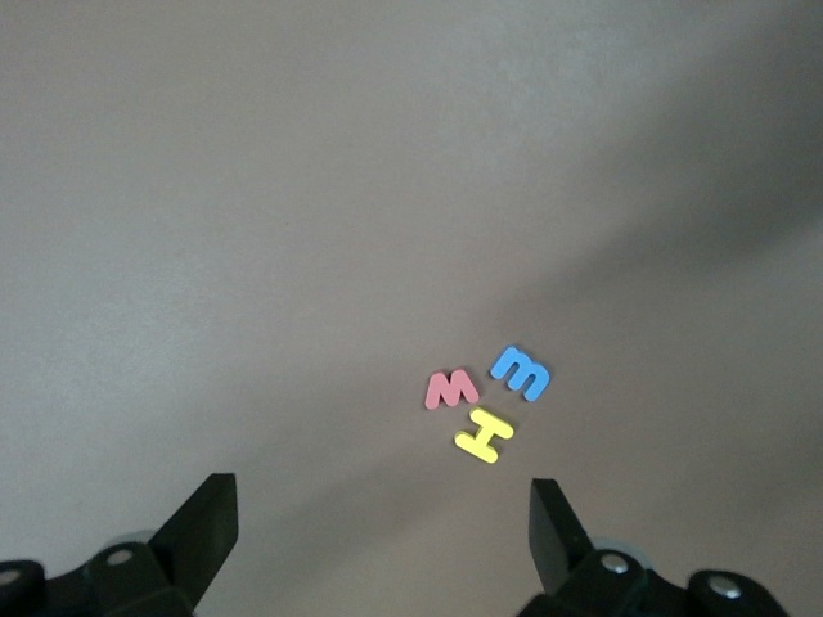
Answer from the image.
1. Right or left: which way to slide the gripper toward the small blue foam letter?
right
2. vertical gripper-frame offset to the small blue foam letter (centimeters)?
up: 2.0
3. From the fingertips, how far forward (along the gripper axis) is the small blue foam letter (centimeters)?
16.6
